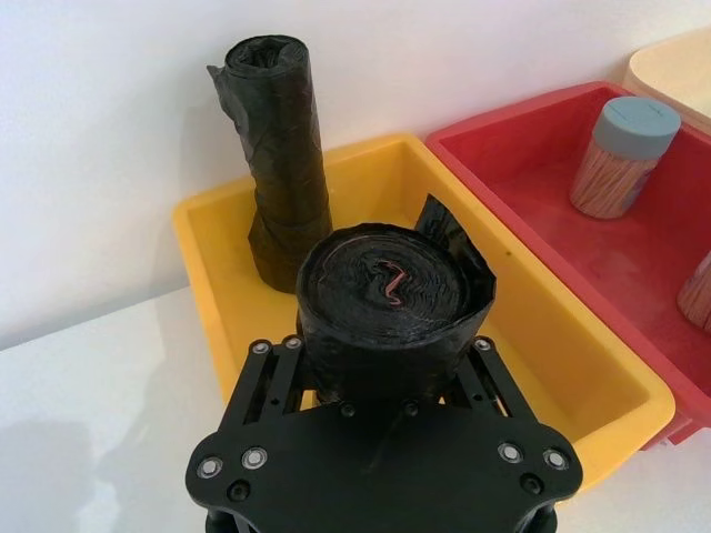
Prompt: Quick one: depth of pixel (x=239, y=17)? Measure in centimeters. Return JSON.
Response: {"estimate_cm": 23.2}

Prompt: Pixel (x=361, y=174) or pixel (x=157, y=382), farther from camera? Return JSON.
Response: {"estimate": "pixel (x=361, y=174)"}

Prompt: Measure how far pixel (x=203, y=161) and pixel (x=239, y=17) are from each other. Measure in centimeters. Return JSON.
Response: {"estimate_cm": 9.1}

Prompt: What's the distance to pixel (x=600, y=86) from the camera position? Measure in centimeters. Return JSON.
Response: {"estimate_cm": 36.3}

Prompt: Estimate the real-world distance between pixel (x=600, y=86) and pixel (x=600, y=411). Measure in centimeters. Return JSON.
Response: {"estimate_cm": 28.4}

